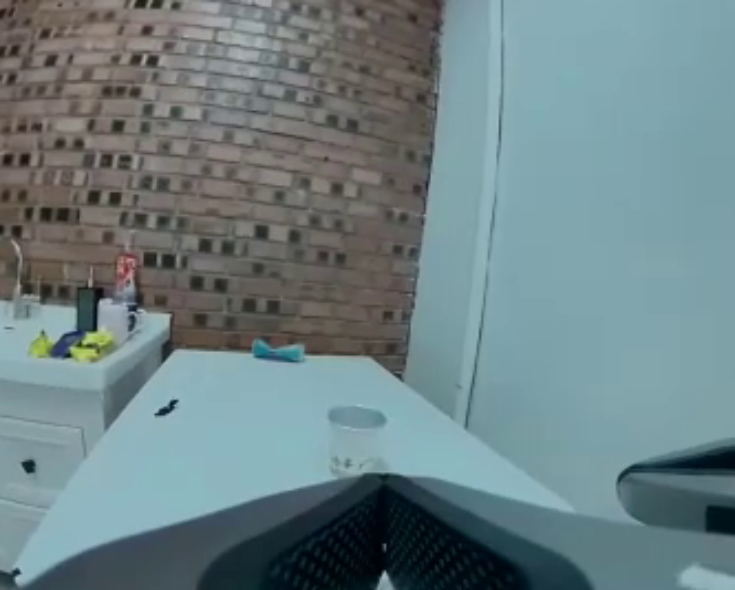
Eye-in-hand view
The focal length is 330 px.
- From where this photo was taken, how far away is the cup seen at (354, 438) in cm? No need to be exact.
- I'd estimate 36 centimeters.
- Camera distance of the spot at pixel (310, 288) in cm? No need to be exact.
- Roughly 111 centimeters.
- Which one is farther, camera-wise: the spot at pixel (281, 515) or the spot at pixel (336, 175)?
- The spot at pixel (336, 175) sits farther back.
